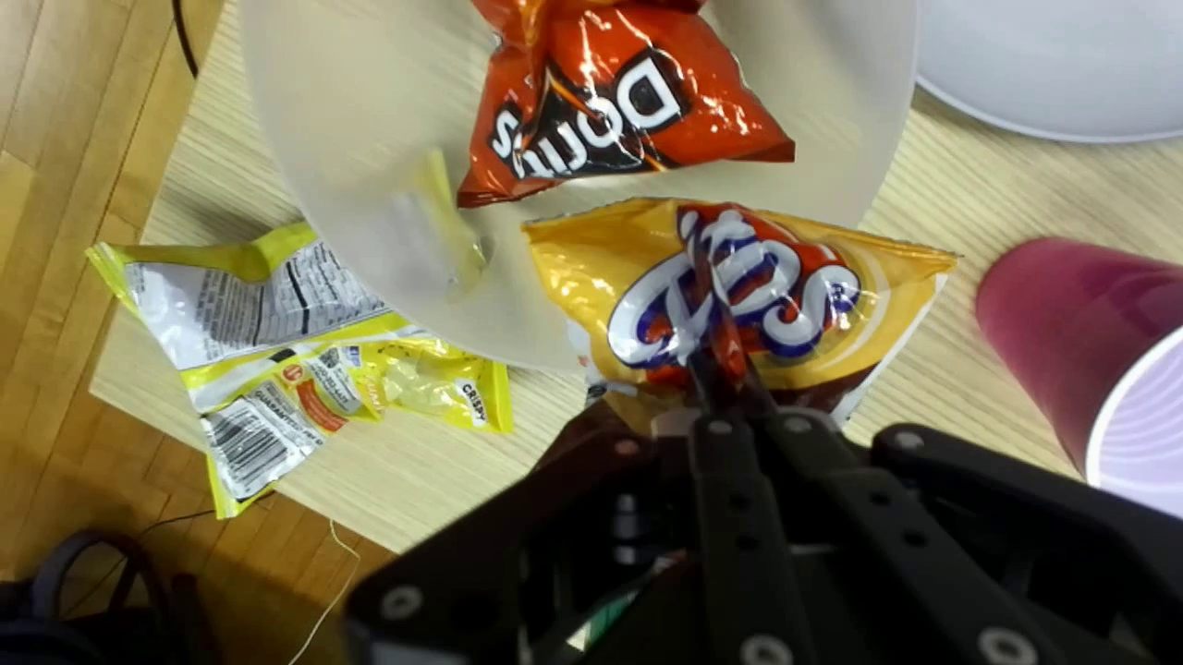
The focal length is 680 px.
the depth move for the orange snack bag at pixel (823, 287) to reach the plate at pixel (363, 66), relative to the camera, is farther
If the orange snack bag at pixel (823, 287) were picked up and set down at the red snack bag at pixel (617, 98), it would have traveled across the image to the left.
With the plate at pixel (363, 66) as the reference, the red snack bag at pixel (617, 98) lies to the right in the picture.
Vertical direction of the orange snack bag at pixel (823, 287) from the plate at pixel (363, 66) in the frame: down
